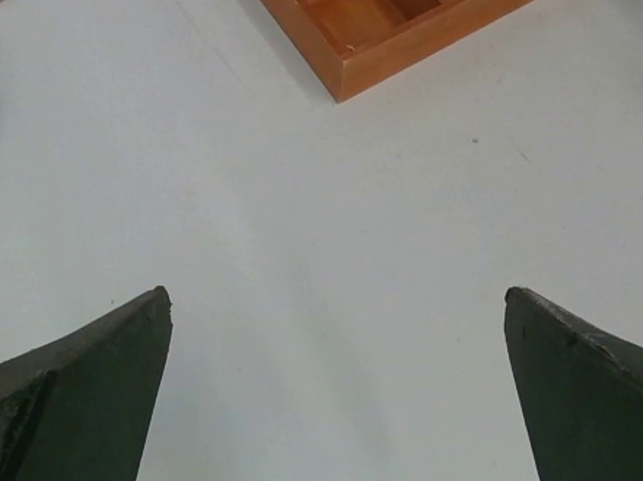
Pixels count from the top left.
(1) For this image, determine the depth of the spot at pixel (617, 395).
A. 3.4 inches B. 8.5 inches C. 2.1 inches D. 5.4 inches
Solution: A
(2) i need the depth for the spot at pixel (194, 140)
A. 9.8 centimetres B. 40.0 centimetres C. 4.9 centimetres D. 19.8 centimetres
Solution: B
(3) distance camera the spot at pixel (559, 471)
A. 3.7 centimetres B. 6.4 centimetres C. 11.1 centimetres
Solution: C
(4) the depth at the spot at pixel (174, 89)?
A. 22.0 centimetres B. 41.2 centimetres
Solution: B
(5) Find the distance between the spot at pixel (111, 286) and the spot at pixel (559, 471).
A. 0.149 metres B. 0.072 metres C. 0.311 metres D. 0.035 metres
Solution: C
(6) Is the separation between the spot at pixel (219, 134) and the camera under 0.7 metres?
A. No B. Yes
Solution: B
